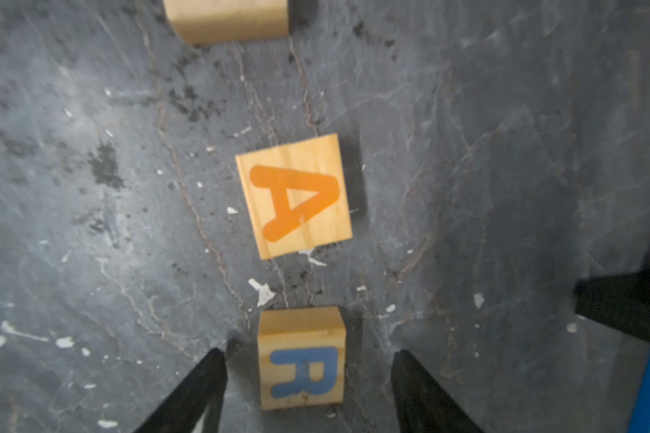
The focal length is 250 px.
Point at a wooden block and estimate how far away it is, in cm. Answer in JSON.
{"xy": [292, 176], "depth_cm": 7.2}
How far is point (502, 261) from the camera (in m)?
0.102
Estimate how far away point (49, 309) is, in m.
0.087
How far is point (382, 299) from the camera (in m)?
0.100
